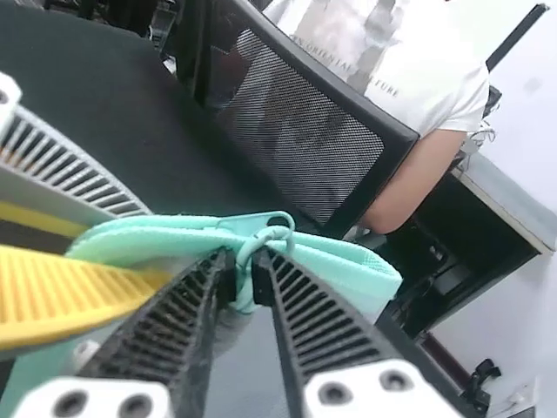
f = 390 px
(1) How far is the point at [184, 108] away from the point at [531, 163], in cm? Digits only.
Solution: 148.3
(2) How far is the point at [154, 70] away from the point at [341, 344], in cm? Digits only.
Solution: 67.6
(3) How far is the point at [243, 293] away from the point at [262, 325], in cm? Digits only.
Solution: 26.0
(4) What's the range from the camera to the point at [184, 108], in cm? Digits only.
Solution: 63.5
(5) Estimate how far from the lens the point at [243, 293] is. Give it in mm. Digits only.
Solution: 135
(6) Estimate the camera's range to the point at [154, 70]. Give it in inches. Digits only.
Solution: 26.5
